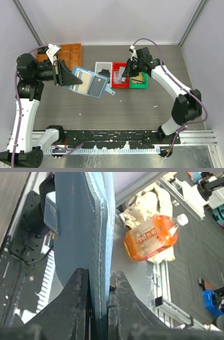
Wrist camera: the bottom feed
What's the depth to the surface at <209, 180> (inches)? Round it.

61 in

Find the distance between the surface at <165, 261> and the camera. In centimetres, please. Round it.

116 cm

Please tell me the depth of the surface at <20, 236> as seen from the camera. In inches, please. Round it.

27 in

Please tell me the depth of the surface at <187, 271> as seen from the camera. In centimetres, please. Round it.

346 cm

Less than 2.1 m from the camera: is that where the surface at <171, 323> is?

Yes

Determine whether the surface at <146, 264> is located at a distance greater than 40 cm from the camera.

Yes

